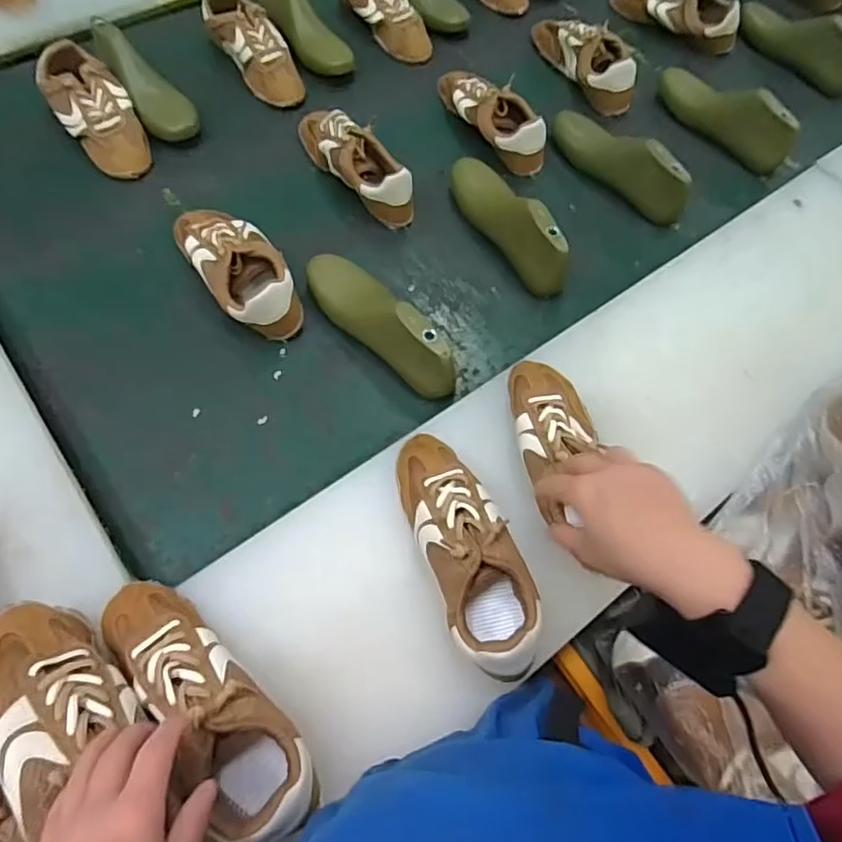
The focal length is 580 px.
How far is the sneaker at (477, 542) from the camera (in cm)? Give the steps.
Edge pixels: (426, 434), (519, 679)
Actual span parallel to the image plane ≈ 22.5 cm
Span in the image = sqrt((519 - 426)^2 + (679 - 434)^2) = 262 px
Distance = focal length * actual span / span in the image = 580 * 22.5 / 262 = 49.8 cm
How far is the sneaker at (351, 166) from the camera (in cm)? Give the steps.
Edge pixels: (302, 118), (413, 216)
Actual span parallel to the image plane ≈ 20.0 cm
Span in the image = sqrt((413 - 302)^2 + (216 - 118)^2) = 148 px
Distance = focal length * actual span / span in the image = 580 * 20.0 / 148 = 78.4 cm
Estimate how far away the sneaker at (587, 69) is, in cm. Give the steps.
Edge pixels: (539, 22), (627, 111)
Actual span parallel to the image plane ≈ 20.0 cm
Span in the image = sqrt((627 - 539)^2 + (111 - 22)^2) = 125 px
Distance = focal length * actual span / span in the image = 580 * 20.0 / 125 = 92.8 cm
